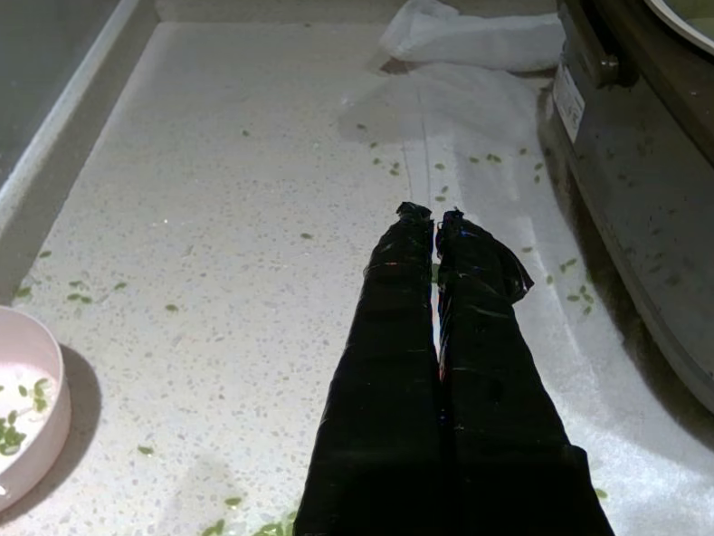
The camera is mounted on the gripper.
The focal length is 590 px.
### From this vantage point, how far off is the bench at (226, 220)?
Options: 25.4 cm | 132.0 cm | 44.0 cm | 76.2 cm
44.0 cm

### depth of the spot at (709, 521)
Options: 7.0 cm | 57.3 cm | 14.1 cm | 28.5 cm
28.5 cm

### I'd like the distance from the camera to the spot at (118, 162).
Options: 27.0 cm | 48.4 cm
48.4 cm

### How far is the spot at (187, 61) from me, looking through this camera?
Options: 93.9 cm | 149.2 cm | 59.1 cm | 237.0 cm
59.1 cm

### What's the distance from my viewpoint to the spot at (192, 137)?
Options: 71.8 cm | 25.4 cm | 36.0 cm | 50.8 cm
50.8 cm

